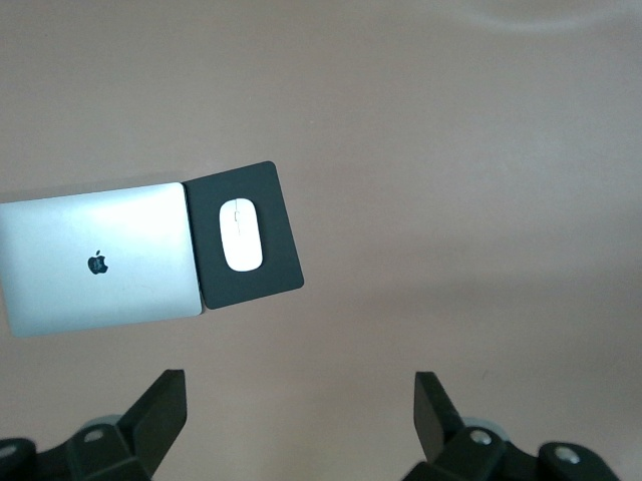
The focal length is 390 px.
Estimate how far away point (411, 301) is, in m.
0.637
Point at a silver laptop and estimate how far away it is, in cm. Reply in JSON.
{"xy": [98, 260], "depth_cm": 59.9}
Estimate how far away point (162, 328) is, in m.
0.622
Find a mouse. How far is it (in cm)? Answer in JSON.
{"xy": [237, 214], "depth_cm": 60.0}
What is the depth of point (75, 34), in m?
0.584
